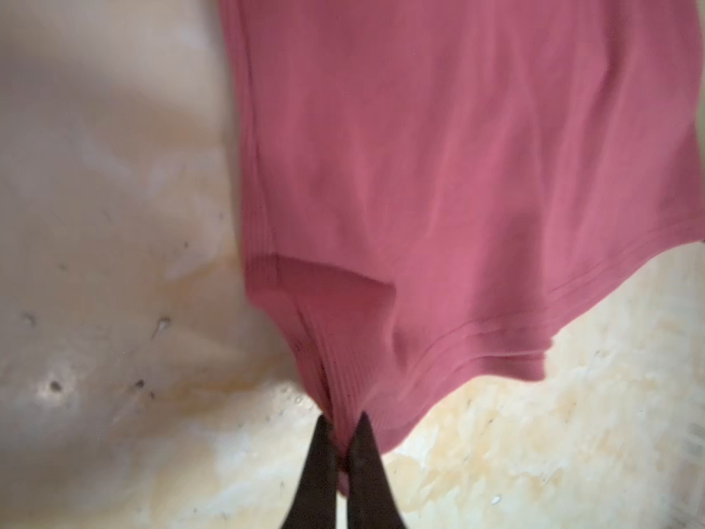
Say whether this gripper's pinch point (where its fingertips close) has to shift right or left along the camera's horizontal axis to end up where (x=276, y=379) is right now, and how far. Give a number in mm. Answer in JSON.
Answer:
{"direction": "left", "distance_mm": 24}

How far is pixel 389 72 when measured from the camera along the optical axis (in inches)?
4.21

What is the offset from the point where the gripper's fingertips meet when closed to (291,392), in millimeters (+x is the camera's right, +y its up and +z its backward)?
(-19, 4, -19)

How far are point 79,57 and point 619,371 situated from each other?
13.98 inches

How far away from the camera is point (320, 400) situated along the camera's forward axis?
0.10m

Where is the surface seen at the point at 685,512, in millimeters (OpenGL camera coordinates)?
(400, -279, -374)

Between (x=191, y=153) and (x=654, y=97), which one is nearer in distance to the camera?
(x=191, y=153)

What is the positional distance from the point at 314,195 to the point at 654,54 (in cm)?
24.3

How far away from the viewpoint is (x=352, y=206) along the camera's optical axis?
0.348 ft

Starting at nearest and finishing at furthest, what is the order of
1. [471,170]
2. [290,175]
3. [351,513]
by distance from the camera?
[351,513] → [290,175] → [471,170]

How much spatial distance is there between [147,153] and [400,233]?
3.48 inches

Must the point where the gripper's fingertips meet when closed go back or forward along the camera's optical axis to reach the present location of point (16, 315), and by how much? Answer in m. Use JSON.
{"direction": "back", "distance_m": 0.020}

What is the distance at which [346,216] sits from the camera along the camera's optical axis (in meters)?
0.11

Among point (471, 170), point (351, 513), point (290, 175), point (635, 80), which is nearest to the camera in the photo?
point (351, 513)

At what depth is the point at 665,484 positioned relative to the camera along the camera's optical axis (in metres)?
0.33

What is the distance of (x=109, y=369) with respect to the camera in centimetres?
8.5

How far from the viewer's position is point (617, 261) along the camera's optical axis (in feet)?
0.69

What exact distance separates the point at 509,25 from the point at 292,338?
152 mm

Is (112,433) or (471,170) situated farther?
(471,170)

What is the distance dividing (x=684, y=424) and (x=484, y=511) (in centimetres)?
31.9

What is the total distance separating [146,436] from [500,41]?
193 mm

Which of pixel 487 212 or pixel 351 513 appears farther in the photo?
pixel 487 212

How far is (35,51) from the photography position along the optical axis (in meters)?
0.07

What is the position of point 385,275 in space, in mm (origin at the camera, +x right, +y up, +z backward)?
(13, -4, -119)

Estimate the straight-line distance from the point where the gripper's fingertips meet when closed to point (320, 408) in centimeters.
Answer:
0.9

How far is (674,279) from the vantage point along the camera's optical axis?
271 millimetres

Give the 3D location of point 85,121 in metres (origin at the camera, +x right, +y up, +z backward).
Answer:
(-0.071, 0.035, -0.076)
